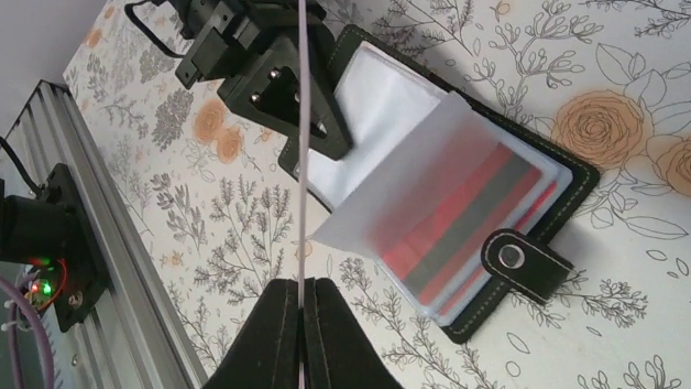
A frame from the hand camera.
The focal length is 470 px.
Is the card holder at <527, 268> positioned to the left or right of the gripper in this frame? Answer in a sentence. The card holder at <527, 268> lies to the gripper's right.
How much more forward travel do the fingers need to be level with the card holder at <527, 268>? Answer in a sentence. The forward distance from the fingertips along the gripper's axis to the card holder at <527, 268> is 3.3 inches.
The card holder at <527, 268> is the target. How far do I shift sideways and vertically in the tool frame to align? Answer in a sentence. Aligning the claw with the card holder at <527, 268> in the end effector's frame takes 3.6 inches to the right and 2.5 inches down.
